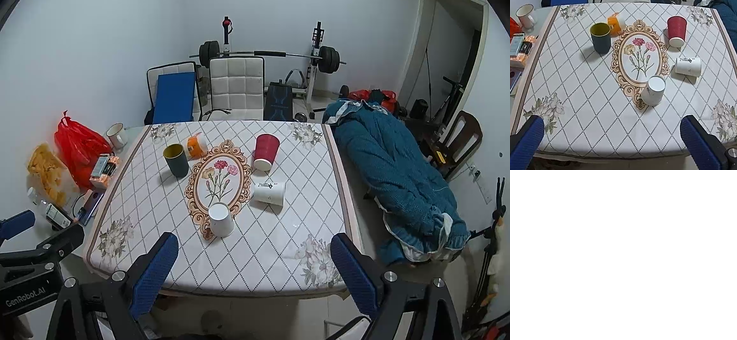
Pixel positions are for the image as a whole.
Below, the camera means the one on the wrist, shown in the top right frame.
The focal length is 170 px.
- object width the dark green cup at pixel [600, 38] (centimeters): 6.8
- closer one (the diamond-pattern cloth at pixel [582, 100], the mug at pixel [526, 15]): diamond-pattern cloth
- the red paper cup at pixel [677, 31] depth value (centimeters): 62.9
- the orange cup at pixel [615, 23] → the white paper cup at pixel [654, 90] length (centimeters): 32.4
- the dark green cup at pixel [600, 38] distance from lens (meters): 0.584
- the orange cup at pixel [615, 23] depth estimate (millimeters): 668
